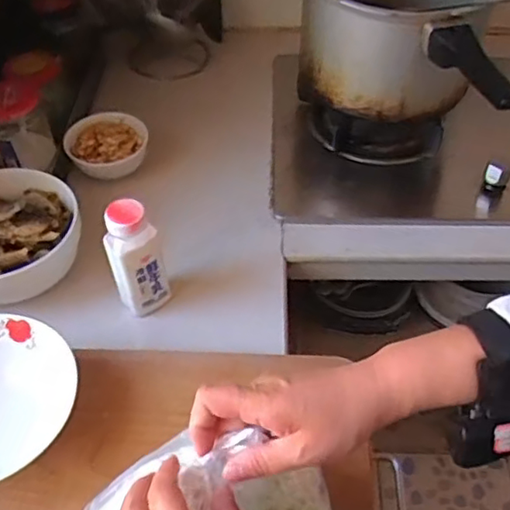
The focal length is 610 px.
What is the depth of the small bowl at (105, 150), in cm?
84.8
